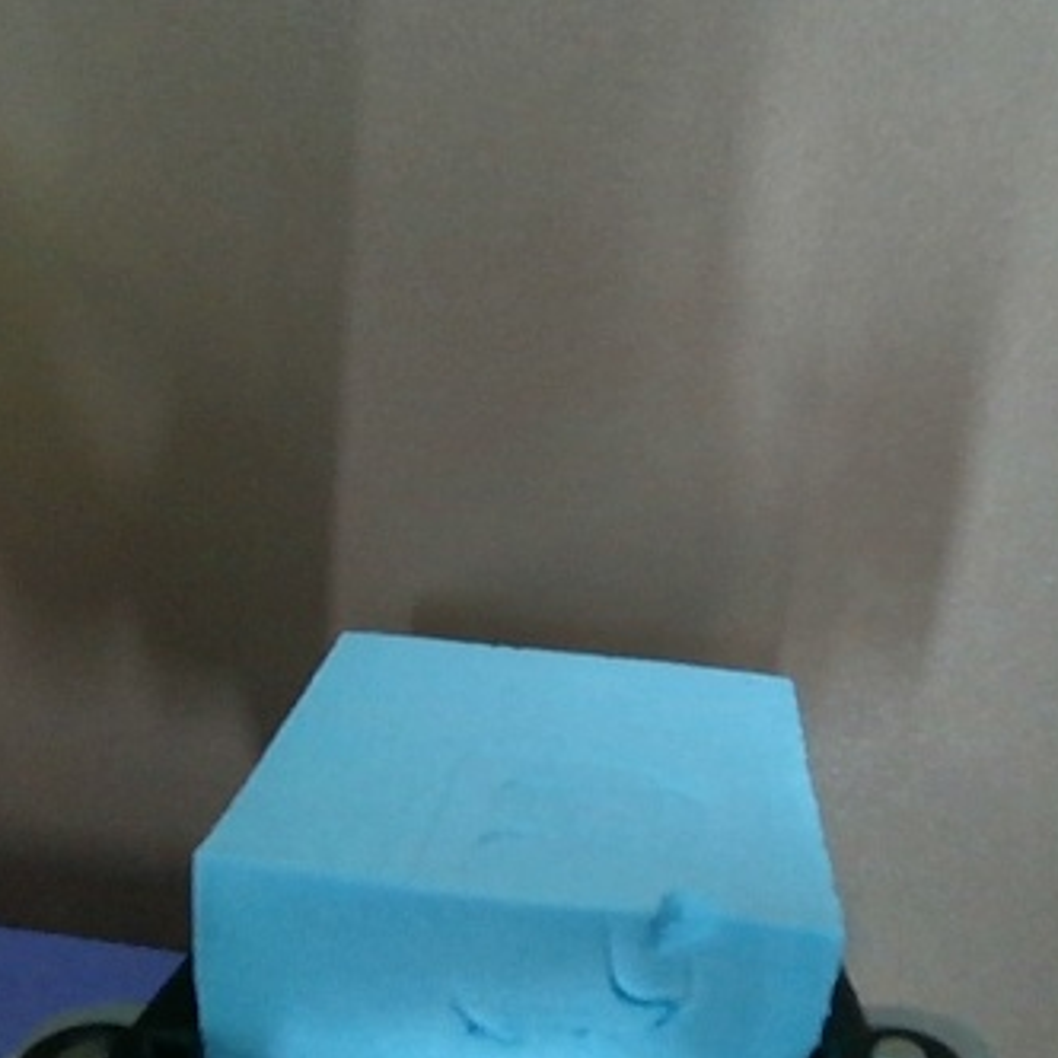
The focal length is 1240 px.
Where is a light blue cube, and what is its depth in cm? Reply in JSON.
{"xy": [517, 909], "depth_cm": 11.2}
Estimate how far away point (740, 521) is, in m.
0.17
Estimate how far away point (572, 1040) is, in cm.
11.4
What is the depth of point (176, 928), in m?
0.19
